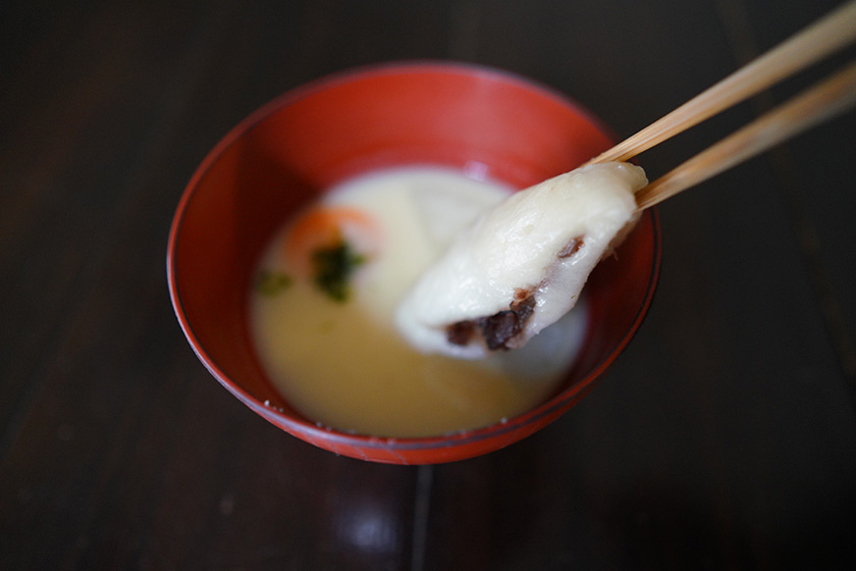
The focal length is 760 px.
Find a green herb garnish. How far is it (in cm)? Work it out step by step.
Location: (336, 269)
Endpoints: (332, 299), (341, 241)
Size in pixels = √((341 - 332)² + (299 - 241)²) = 59 px
True size ≈ 1.6 cm
Distance from the camera = focal length × true size / size in pixels = 760 × 1.6 / 59 = 20.6 cm
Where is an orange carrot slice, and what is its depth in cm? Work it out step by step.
Location: (326, 234)
Endpoints: (283, 251), (370, 216)
Size in pixels = √((370 - 283)² + (251 - 216)²) = 94 px
True size ≈ 2.6 cm
Distance from the camera = focal length × true size / size in pixels = 760 × 2.6 / 94 = 21.0 cm
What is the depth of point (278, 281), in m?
0.20
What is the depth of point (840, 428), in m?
0.17
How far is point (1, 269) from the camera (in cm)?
20.0
